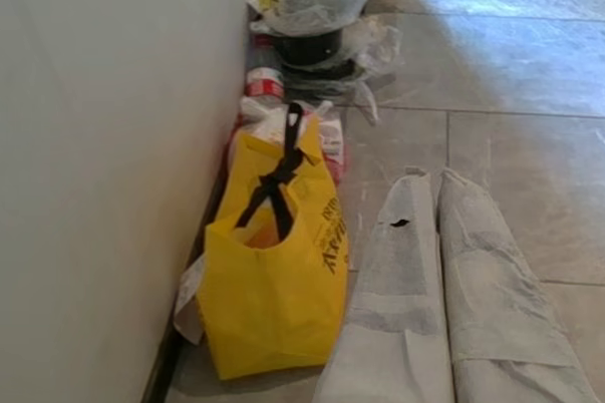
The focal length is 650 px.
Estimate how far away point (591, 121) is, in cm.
125.1
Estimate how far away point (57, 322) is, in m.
0.602
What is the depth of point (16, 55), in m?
0.520
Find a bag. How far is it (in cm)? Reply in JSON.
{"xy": [271, 293], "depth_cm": 72.5}
